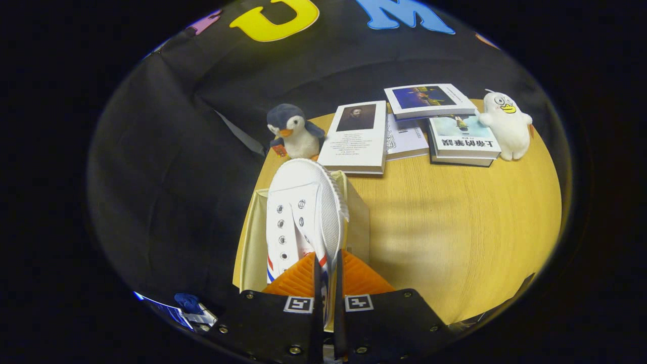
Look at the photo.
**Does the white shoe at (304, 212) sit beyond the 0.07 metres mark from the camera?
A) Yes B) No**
A)

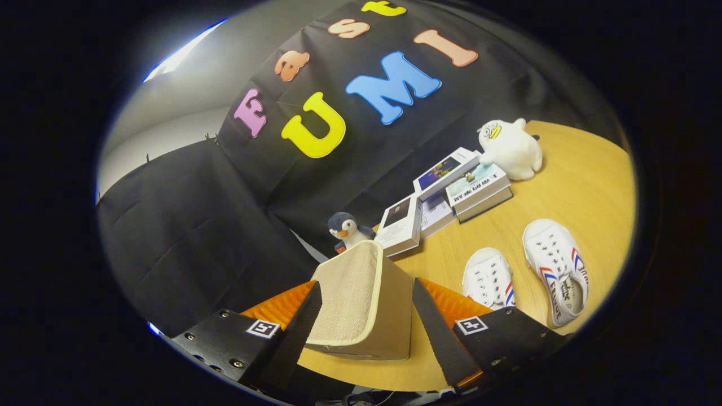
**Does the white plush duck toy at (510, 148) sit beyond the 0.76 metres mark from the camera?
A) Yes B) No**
B)

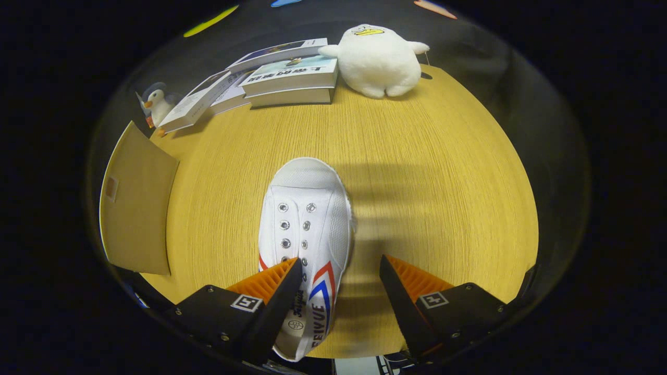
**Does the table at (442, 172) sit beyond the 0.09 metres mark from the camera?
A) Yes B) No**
A)

